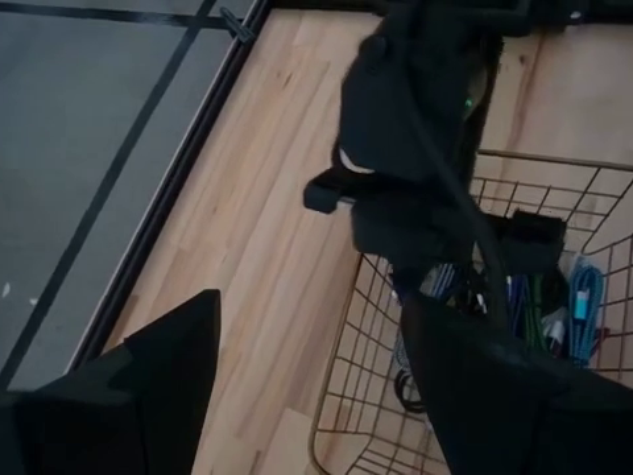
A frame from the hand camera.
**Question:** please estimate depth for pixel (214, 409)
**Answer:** 0.465 m

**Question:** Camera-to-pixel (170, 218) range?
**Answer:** 0.573 m

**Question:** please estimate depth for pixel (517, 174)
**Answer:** 0.488 m

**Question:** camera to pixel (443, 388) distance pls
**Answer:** 0.088 m

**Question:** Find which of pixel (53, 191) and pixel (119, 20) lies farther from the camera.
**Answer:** pixel (119, 20)

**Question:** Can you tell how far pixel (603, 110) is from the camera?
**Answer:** 0.493 m

